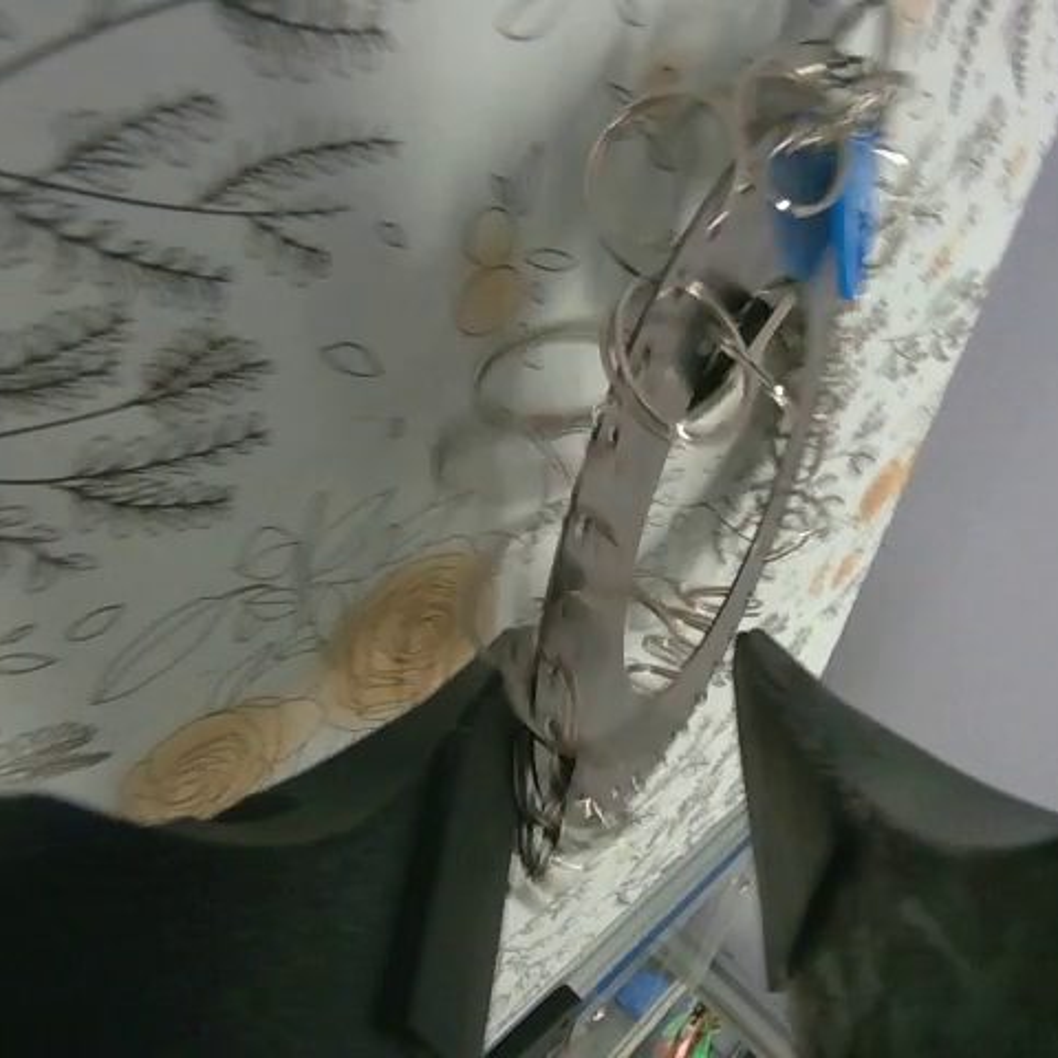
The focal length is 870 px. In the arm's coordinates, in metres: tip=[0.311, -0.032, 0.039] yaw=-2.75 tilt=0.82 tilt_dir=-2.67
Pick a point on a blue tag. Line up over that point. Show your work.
Blue tag: at (849, 214)
Going straight down, the gripper lands at: (500, 542)
Gap right in the image ≈ 0.052 m
Gap up in the image ≈ 0.058 m
Image right, in the arm's axes = (cos(yaw), sin(yaw)) = (cos(-2.75), sin(-2.75)) = (-0.924, -0.382)
Image up, in the arm's axes = (-sin(yaw), cos(yaw)) = (0.382, -0.924)
Move = gap right × image right + gap up × image up = 0.052 × (-0.924, -0.382) + 0.058 × (0.382, -0.924) = (-0.026, -0.073) m
Goal = tip + move = (0.311, -0.032) + (-0.026, -0.073) = (0.285, -0.105) m
Length of the move = √((-0.026)² + (-0.073)²) = 0.077 m
Already lined up (within 0.02 m)? 0.077 ≥ 0.02, so no
